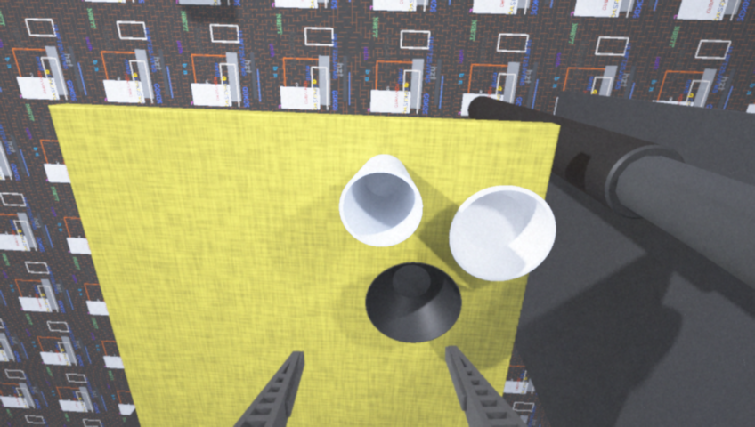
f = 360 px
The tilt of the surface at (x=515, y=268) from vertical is 17°.
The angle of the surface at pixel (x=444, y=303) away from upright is 32°.
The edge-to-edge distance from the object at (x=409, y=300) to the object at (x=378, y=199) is 0.061 meters.
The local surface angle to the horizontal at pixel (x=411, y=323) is 58°.
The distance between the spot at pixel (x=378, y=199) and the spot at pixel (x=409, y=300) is 0.159 meters.
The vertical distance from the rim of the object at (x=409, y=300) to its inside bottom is 0.053 meters.
